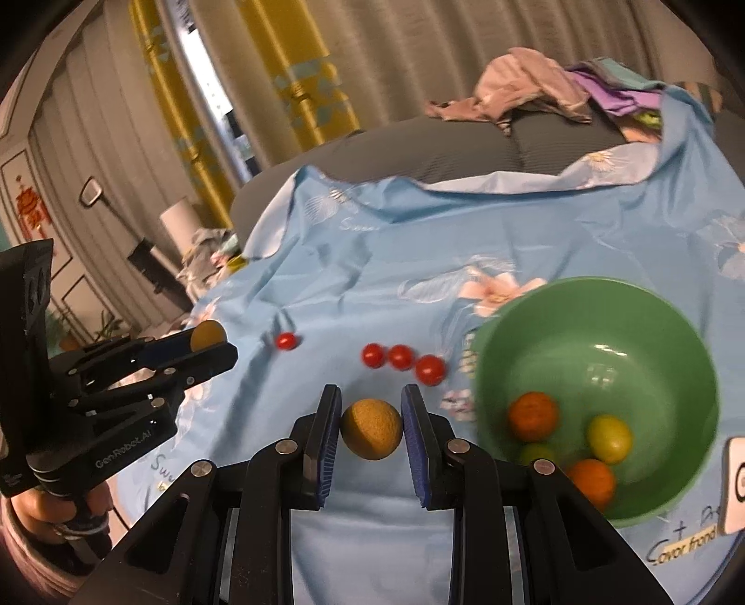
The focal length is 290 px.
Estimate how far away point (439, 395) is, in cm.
26.7
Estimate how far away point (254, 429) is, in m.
0.307
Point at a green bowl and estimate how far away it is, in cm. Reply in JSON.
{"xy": [601, 345], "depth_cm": 21.1}
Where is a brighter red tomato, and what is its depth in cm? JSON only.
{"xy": [430, 370], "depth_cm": 26.9}
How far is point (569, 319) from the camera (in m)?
0.222
